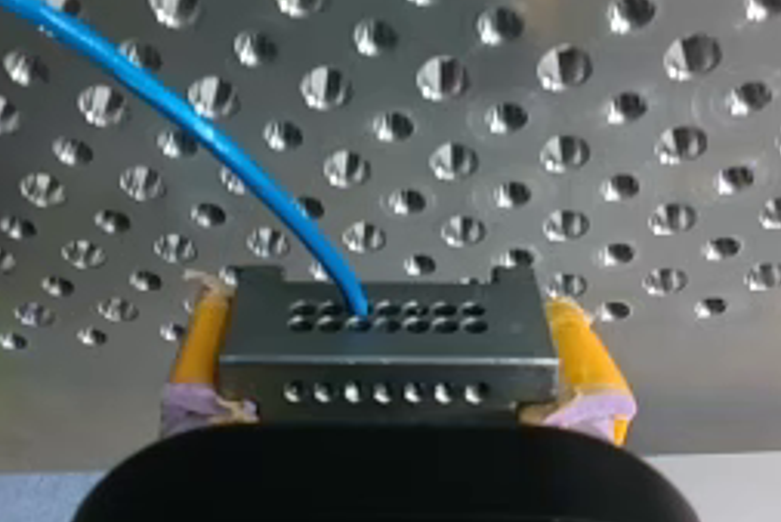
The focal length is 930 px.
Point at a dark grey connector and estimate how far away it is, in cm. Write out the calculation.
Location: (384, 362)
Endpoints: (214, 342), (554, 342)
Size in pixels = 554 - 214 = 340 px
Physical size ≈ 4.2 cm
Distance from the camera = focal length · physical size / size in pixels = 930 · 4.2 / 340 = 11.5 cm
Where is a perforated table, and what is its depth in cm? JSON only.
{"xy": [674, 23], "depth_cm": 14.5}
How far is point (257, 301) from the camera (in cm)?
12.2
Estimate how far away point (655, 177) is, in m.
0.171
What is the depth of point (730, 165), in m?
0.167
